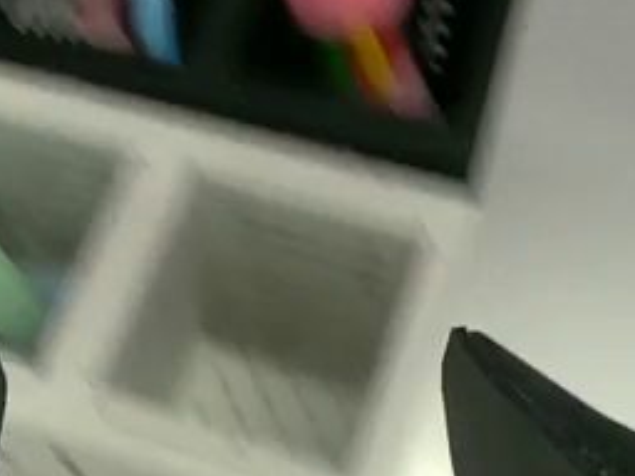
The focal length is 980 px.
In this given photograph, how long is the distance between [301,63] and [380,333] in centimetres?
9.8

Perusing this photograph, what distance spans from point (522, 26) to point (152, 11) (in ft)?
0.620

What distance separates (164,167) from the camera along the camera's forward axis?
0.293m

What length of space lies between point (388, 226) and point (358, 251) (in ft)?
0.073

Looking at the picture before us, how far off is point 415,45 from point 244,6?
66 mm

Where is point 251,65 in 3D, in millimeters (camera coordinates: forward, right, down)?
(322, -22, -57)

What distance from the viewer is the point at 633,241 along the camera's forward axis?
42.5 centimetres

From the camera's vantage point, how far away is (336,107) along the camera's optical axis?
0.300m

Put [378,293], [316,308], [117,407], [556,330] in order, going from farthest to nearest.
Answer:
[556,330]
[316,308]
[378,293]
[117,407]

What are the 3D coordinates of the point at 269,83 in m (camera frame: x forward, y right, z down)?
(0.312, -0.016, -0.049)

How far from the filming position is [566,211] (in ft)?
1.416

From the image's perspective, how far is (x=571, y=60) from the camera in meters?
0.467

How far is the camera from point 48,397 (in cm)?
26.1

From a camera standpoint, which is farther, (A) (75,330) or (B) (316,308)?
(B) (316,308)

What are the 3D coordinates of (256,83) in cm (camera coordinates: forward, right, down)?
(30.7, -1.9, -4.9)

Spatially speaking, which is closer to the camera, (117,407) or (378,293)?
(117,407)

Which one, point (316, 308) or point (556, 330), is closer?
point (316, 308)

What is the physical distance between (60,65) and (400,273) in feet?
0.416

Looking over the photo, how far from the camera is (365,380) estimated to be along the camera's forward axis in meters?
0.379

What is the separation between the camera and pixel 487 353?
133mm

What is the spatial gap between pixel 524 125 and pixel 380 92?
12.9 centimetres

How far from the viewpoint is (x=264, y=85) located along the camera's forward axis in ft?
1.019

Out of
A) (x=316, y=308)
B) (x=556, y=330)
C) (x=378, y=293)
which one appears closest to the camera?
(x=378, y=293)
